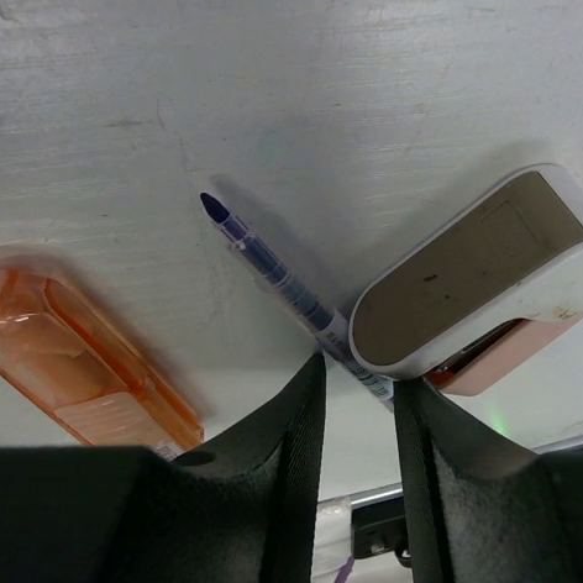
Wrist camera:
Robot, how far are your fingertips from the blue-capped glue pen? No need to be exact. 3 cm.
